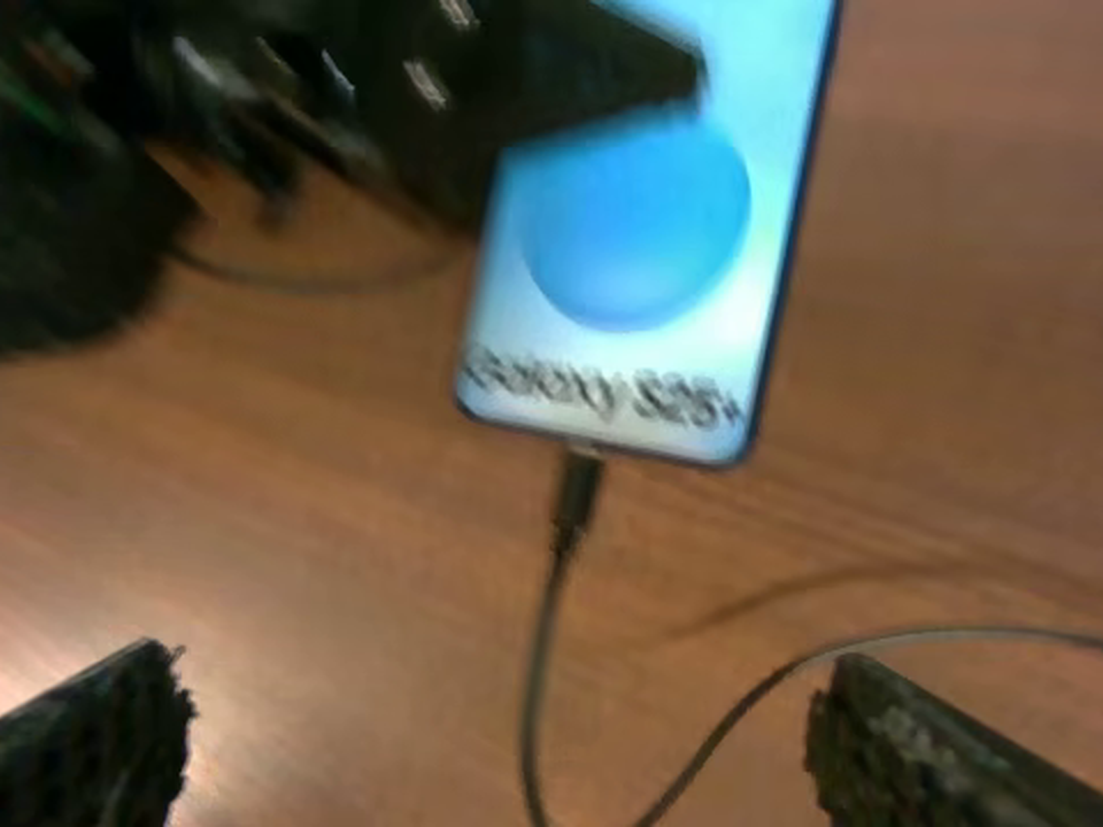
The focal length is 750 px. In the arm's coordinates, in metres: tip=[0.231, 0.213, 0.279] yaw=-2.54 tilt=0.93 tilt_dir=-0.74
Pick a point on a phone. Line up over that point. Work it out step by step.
Phone: at (642, 221)
Going straight down, the gripper lands at: (691, 760)
Gap right in the image ≈ 0.019 m (as if seen from straight overhead; perspective puts the point's pixel left of the landing spot)
Gap up in the image ≈ 0.108 m
Image right, in the arm's axes = (cos(yaw), sin(yaw)) = (cos(-2.54), sin(-2.54)) = (-0.824, -0.566)
Image up, in the arm's axes = (-sin(yaw), cos(yaw)) = (0.566, -0.824)
Move = gap right × image right + gap up × image up = 0.019 × (-0.824, -0.566) + 0.108 × (0.566, -0.824) = (0.045, -0.100) m
Target = tip + move = (0.231, 0.213) + (0.045, -0.100) = (0.276, 0.113) m
Distance to move = √(0.045² + (-0.100)²) = 0.110 m
Lined up to begin with (within 0.02 m)? 0.110 ≥ 0.02, so no
